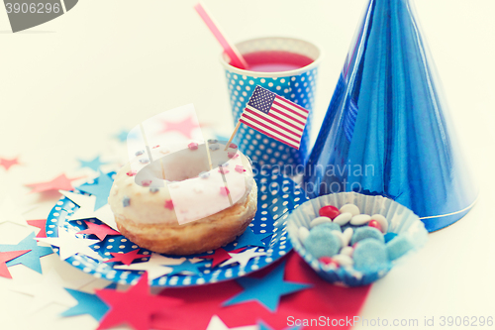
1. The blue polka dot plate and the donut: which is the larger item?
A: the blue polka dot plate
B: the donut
A: the blue polka dot plate
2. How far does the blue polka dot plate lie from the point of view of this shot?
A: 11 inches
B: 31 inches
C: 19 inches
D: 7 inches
C: 19 inches
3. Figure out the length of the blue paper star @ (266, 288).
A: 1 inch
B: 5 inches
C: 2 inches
C: 2 inches
